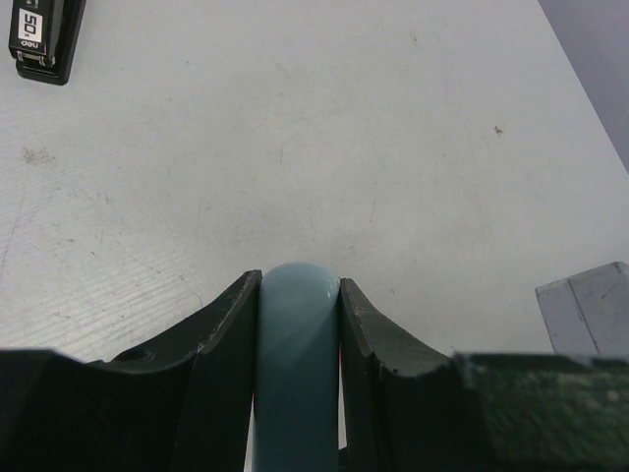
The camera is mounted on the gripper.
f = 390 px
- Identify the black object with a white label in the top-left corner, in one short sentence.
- It is a stapler.
- How far does the black stapler at (44, 39) lie from the point of view of this shot? Tell me briefly.
- It's about 26.2 cm away.
- Could you estimate how much farther the point at (543, 281) is from the camera than the pale grey block at (590, 310)? Tell me briefly.
- It's 32.4 cm farther away.
- is the camera less than 20 cm away from the point at (335, 206)
(yes/no)
- no
- Now find how far the point at (332, 69) is from the point at (543, 281). Tell me briefly.
- I'd say 32.0 cm.
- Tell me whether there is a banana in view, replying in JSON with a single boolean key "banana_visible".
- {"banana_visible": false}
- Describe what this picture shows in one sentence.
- A dark gripper holds a rounded blue-grey object above a scuffed, pale tabletop, with a black stapler at the upper left and part of a grey object at the right edge.
